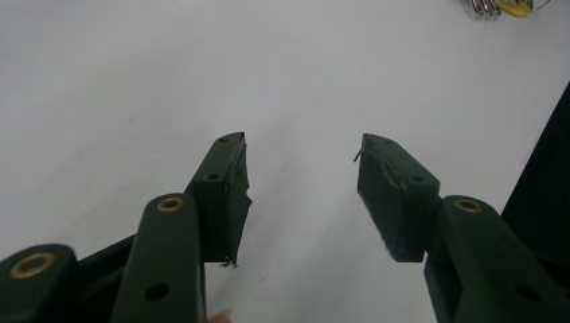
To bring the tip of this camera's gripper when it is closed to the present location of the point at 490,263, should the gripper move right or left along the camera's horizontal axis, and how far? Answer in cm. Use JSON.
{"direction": "right", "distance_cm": 3.6}

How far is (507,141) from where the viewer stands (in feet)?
0.621

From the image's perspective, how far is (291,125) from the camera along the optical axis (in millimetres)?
166

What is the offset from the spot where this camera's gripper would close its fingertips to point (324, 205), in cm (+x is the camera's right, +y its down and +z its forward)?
(1.6, 2.8, 4.7)

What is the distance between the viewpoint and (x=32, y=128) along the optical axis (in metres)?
0.141

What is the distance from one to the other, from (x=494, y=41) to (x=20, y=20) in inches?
11.99

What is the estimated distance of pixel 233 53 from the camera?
0.174 metres

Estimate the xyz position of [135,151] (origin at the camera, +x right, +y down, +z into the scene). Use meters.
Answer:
(-0.076, -0.005, 0.146)

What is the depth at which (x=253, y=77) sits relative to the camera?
0.171 meters

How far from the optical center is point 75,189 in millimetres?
136

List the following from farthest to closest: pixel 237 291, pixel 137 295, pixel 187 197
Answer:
pixel 237 291
pixel 187 197
pixel 137 295

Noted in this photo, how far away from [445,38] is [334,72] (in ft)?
0.310

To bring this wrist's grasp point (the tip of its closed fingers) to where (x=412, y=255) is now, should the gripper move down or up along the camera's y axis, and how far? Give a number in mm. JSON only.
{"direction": "down", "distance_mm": 31}

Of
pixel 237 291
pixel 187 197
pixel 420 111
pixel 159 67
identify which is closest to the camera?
pixel 187 197

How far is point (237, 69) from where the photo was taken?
17.1cm

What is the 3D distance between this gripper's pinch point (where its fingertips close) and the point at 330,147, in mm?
62

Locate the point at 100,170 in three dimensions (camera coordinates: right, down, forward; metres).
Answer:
(-0.090, 0.004, 0.141)

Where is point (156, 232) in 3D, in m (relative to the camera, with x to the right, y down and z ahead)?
(-0.028, 0.015, 0.063)

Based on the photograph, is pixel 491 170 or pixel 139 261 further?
pixel 491 170

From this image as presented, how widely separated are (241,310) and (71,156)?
0.109 metres

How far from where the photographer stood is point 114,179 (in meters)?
0.141

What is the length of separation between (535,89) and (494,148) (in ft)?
0.221

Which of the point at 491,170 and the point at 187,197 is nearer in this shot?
the point at 187,197

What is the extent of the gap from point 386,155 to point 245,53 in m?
0.117

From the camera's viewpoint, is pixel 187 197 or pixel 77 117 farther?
pixel 77 117

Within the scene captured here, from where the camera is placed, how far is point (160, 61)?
0.164m

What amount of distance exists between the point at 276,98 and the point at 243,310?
0.365 ft
